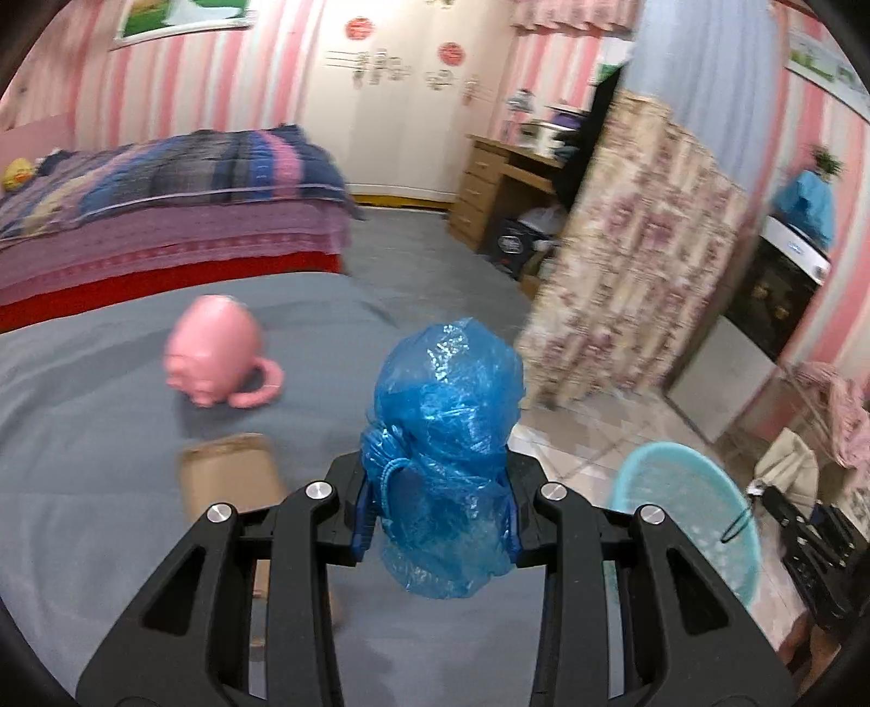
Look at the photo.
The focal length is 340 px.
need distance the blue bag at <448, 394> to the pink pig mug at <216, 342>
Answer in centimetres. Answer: roughly 21.7 cm
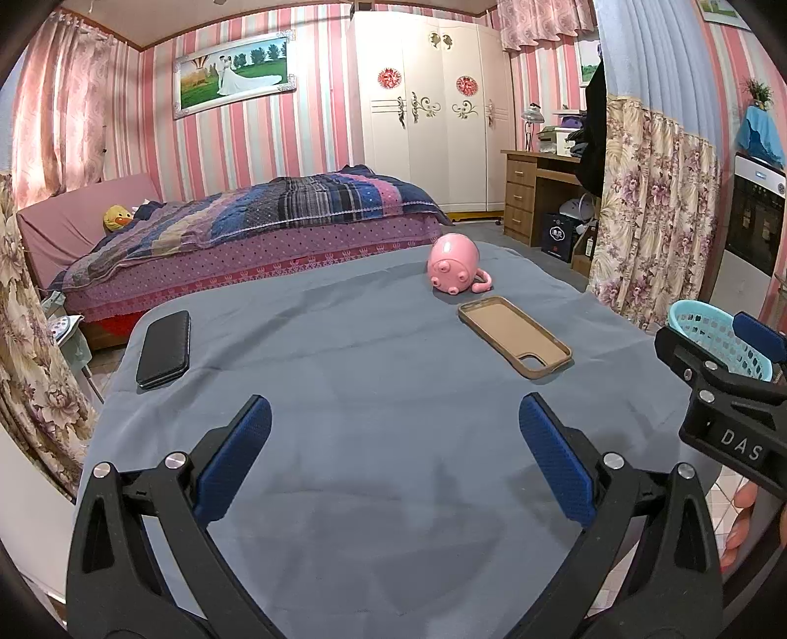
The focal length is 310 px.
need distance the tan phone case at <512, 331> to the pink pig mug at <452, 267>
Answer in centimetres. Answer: roughly 12.7 cm
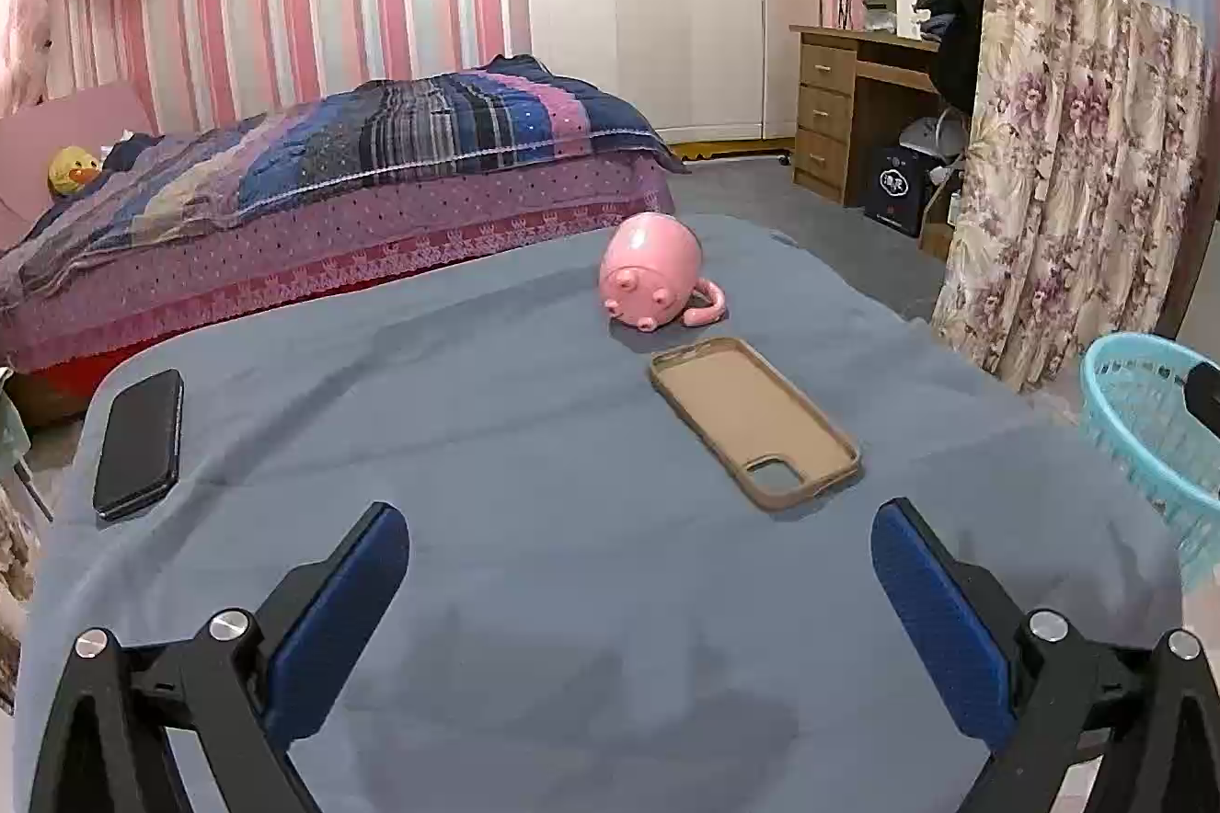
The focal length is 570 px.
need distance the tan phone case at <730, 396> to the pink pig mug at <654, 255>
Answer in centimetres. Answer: roughly 12.4 cm
